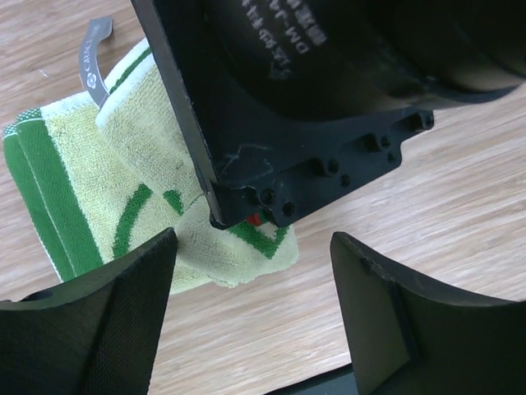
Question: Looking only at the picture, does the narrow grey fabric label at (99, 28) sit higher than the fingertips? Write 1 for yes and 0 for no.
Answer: 1

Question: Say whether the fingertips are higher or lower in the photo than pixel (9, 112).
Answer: lower

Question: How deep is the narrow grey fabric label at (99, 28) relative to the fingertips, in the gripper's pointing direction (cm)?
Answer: roughly 10.4 centimeters

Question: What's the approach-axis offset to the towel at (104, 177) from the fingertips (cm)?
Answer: roughly 3.8 centimeters

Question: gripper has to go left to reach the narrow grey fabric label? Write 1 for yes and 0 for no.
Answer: 1

